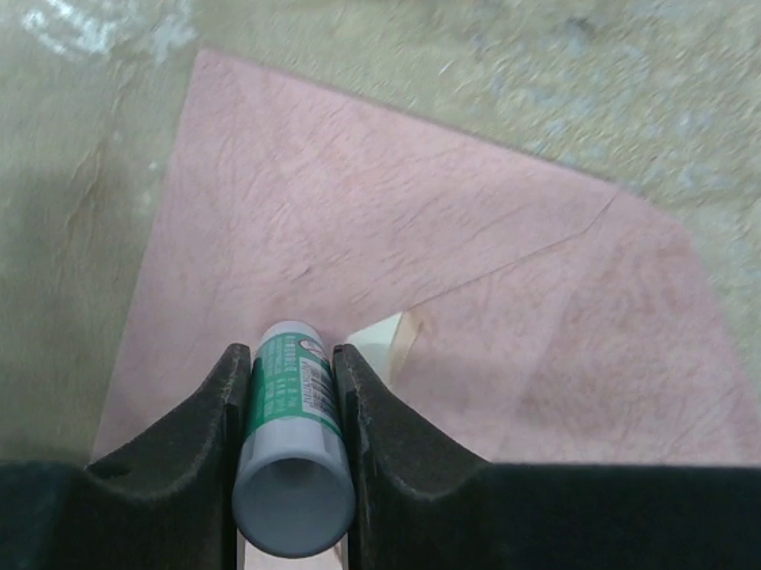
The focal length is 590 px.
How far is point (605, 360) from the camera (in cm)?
15.7
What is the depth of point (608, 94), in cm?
14.1
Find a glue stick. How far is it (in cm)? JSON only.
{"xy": [294, 368], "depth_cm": 12.4}
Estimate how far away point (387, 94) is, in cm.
14.7
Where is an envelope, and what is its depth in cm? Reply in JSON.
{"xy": [474, 272], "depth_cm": 15.4}
